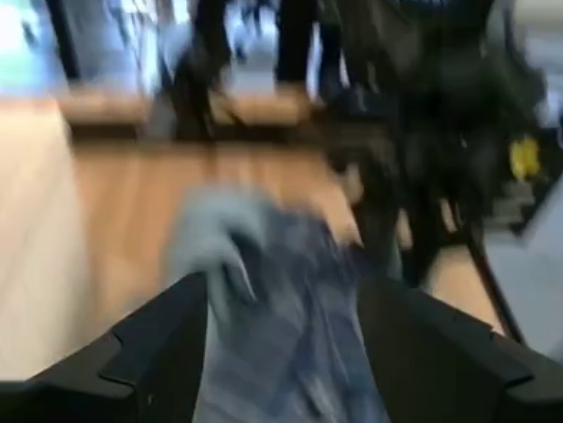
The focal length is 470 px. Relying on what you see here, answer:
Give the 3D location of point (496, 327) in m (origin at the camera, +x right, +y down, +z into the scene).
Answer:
(0.237, 0.130, 0.541)

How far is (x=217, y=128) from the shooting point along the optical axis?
751mm

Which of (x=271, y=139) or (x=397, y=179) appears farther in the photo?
(x=271, y=139)

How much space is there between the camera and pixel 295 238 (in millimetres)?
454

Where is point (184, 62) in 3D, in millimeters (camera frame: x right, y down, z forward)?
(-135, -205, 631)

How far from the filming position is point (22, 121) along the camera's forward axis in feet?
1.29

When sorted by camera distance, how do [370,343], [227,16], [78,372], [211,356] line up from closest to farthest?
[78,372] < [370,343] < [211,356] < [227,16]

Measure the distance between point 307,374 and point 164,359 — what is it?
13.51 inches

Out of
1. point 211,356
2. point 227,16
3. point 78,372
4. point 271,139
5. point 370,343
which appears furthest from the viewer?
point 271,139

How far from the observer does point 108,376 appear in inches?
2.29

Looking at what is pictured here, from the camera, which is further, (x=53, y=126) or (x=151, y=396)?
(x=53, y=126)

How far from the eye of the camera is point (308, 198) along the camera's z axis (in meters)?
0.68

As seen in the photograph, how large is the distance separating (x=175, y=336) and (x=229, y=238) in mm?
336

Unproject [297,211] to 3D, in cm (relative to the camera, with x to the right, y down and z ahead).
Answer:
(1.5, 0.0, 47.7)

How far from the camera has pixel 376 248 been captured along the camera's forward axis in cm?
43.7

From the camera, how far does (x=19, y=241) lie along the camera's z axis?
302 millimetres

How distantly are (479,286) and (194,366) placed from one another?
56.1 cm

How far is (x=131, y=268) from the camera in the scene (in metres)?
0.56

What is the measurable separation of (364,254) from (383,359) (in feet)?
1.18

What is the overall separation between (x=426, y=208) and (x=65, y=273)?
34.6cm

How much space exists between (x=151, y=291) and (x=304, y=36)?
714 millimetres

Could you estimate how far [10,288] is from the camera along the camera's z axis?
29.3 cm

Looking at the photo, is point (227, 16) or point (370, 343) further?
point (227, 16)
